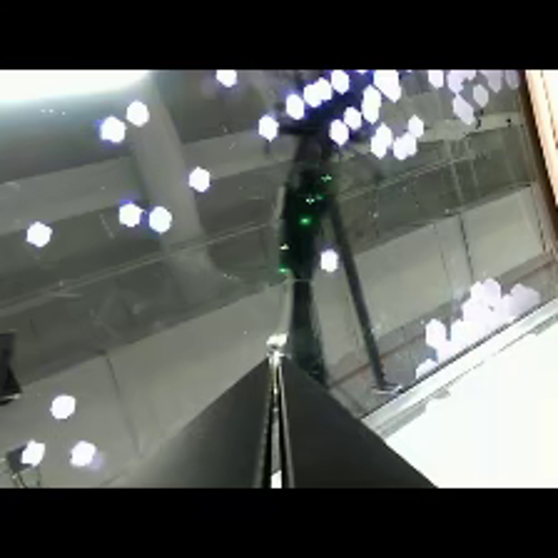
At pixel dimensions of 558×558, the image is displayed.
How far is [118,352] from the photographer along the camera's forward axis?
1.049ft

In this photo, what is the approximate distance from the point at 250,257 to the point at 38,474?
0.550ft

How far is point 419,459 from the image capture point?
441mm

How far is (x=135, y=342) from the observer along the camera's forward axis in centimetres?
32.5

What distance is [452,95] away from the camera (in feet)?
1.561

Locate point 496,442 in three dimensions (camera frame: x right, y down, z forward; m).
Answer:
(0.194, 0.126, 0.490)

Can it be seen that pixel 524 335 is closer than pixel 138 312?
No

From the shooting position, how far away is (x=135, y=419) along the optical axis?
1.061ft

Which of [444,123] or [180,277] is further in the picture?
[444,123]

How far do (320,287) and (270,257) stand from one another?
4.3cm

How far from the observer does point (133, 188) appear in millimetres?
328

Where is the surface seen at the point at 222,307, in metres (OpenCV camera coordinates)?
(-0.022, 0.011, 0.355)

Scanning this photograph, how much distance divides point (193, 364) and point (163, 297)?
0.140 feet

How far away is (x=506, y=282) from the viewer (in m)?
0.508

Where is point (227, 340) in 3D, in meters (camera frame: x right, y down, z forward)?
(-0.019, 0.031, 0.356)

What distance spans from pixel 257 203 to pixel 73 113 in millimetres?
119

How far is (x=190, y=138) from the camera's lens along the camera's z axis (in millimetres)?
349

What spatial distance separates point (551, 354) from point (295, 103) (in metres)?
0.335

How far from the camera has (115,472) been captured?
31.6 centimetres

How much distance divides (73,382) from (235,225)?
13.1cm

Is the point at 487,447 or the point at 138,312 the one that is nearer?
the point at 138,312
